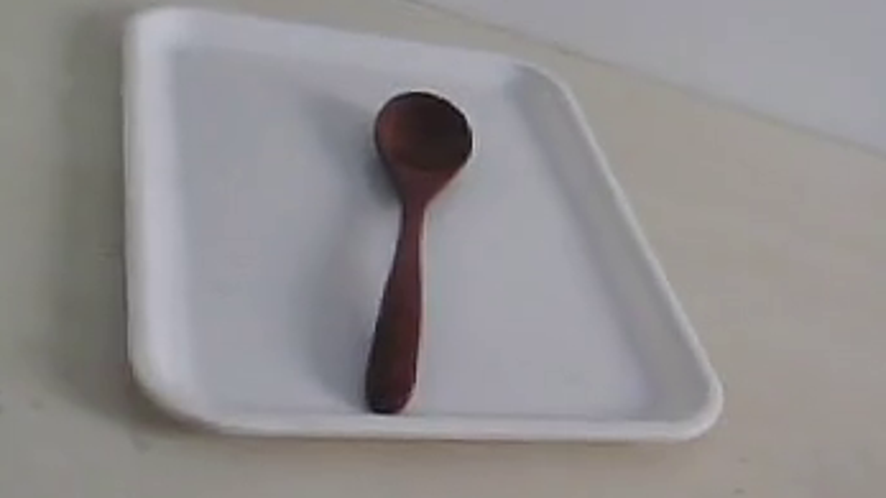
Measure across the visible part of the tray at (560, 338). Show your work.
Physical size ≈ 19.9 cm
Edge pixels: (129, 221), (639, 227)
Size in pixels = sqrt((639 - 129)^2 + (227 - 221)^2) = 510 px
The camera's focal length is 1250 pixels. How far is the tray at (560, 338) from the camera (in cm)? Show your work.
Depth = focal length * physical size / size in pixels = 1250 * 19.9 / 510 = 48.8 cm
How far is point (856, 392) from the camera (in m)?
0.500
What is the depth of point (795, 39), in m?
0.649
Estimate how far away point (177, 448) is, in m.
0.366
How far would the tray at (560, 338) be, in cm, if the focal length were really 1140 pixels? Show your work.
Depth = focal length * physical size / size in pixels = 1140 * 19.9 / 510 = 44.5 cm
